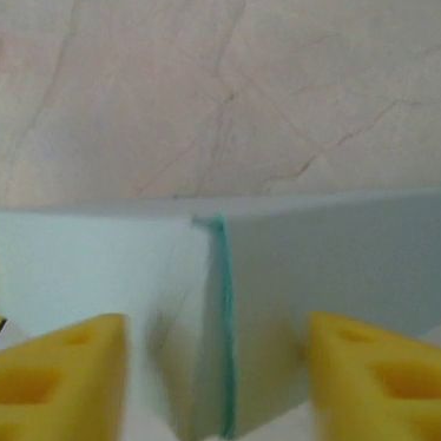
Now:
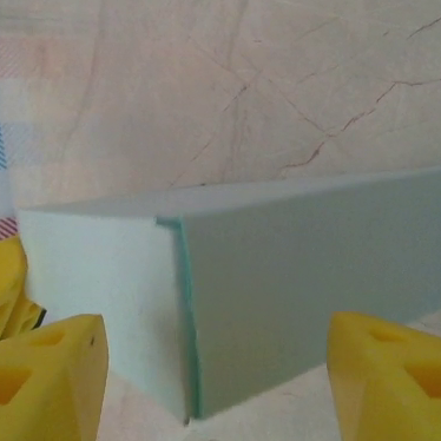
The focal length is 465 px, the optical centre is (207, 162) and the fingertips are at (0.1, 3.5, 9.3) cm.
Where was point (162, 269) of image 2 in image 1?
[190, 273]
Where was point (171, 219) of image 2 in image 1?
[211, 221]
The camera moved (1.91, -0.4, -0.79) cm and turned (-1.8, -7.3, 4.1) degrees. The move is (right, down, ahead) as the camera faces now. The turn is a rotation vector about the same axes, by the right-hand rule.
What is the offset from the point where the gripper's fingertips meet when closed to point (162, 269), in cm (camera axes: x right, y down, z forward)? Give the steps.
Match in image 1: (190, 273)
Lens distortion: small
Corrected for the turn = (190, 273) rotated by (1.8, 7.3, -4.1) degrees = (257, 257)
Shift in x = 257 - 162 = 95 px
Pixels from centre = 257 - 207 = 50 px
Depth = (focal length × move right - pixels from centre × move ahead) / shift = (465 × 1.91 - 50 × (-0.79)) / 95 = (888.15 - (-39.5)) / 95 = 927.65 / 95 = 9.8 cm
Right of the camera = (x - centre x) × depth / focal length = (162 - 207) × 9.8 / 465 = -0.9 cm
Down from the camera = (y - centre y) × depth / focal length = (269 - 162) × 9.8 / 465 = 2.3 cm
Offset = (right, down, depth) - fingertips = (-0.9, 2.3, 9.8) - (0.1, 3.5, 9.3) = (-1.0, -1.2, 0.5) cm
Between the fingers? maybe
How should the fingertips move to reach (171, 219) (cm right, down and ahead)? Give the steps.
Match in image 1: (211, 221)
Lens distortion: small
Corrected for the turn = (211, 221) rotated by (1.8, 7.3, -4.1) degrees = (274, 204)
Shift in x = 274 - 171 = 103 px
Pixels from centre = 274 - 207 = 67 px
Depth = (focal length × move right - pixels from centre × move ahead) / shift = (465 × 1.91 - 67 × (-0.79)) / 103 = (888.15 - (-52.93)) / 103 = 941.08 / 103 = 9.1 cm
Right of the camera = (x - centre x) × depth / focal length = (171 - 207) × 9.1 / 465 = -0.7 cm
Down from the camera = (y - centre y) × depth / focal length = (219 - 162) × 9.1 / 465 = 1.1 cm
Offset = (right, down, depth) - fingertips = (-0.7, 1.1, 9.1) - (0.1, 3.5, 9.3) = (-0.8, -2.4, -0.2) cm
Between the fingers? no
